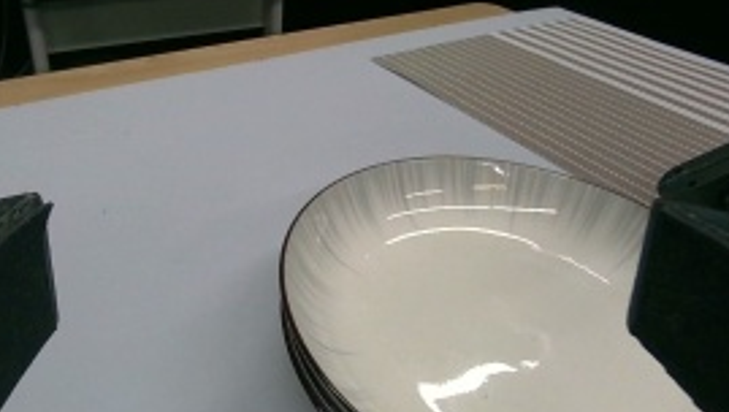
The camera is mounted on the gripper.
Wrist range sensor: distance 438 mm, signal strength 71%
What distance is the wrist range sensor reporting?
The wrist range sensor is reporting a distance of 438 mm.
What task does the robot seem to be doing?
Handling a stack of dishes
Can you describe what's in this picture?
A stack of pale, dark-rimmed dishes sits on a white surface between two dark gripper fingers, with a striped mat behind it.
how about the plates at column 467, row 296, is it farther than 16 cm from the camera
Yes.
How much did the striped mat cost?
The photo doesn't show what the mat cost, so I can't tell.
